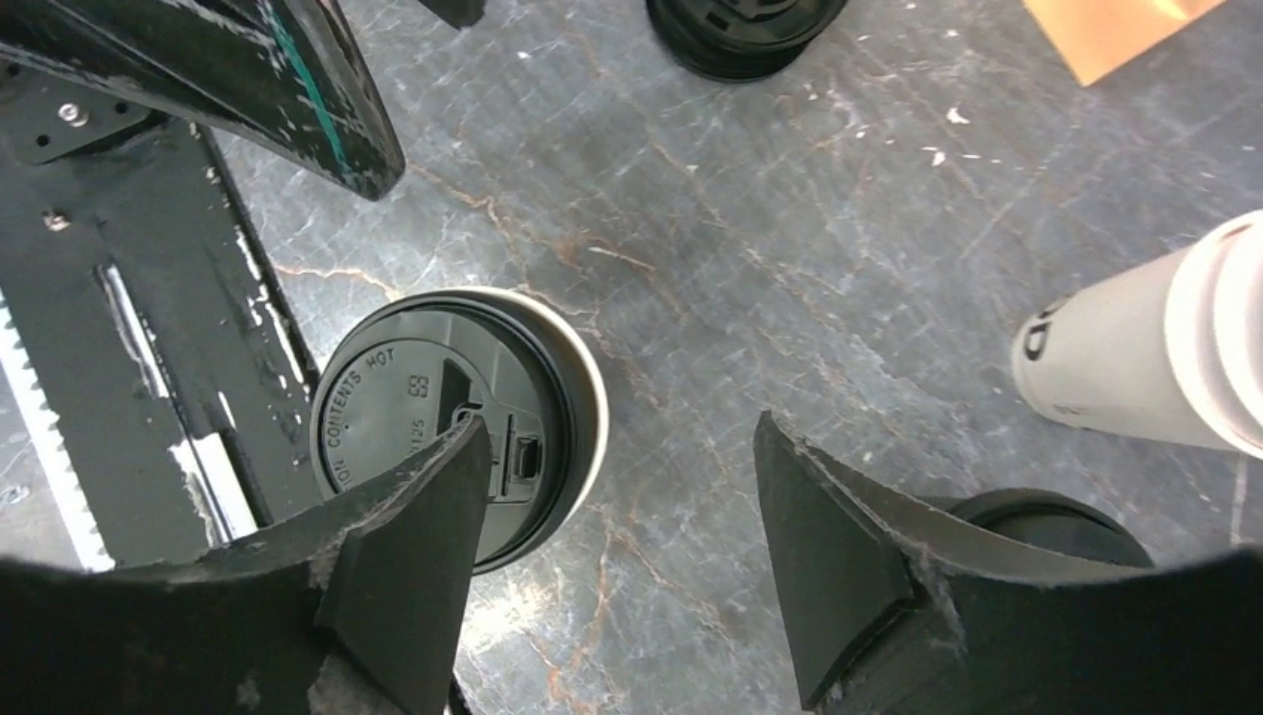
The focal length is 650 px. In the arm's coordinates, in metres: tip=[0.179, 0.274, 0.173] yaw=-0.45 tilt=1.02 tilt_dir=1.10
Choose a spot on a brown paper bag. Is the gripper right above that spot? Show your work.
Brown paper bag: pixel (1102, 30)
Going straight down, the gripper lands at: (617, 437)
Gap right in the picture: about 0.239 m
Gap up in the picture: about 0.198 m
Picture right, in the arm's axes = (cos(yaw), sin(yaw)) = (cos(-0.45), sin(-0.45)) = (0.900, -0.435)
Picture up, in the arm's axes = (-sin(yaw), cos(yaw)) = (0.435, 0.900)
Move = gap right * picture right + gap up * picture up = 0.239 * (0.900, -0.435) + 0.198 * (0.435, 0.900) = (0.301, 0.074) m
Target = tip + move = (0.179, 0.274) + (0.301, 0.074) = (0.480, 0.348) m
Distance to move = sqrt(0.301^2 + 0.074^2) = 0.310 m
Lined up (within 0.02 m)? 0.310 >= 0.02, so no
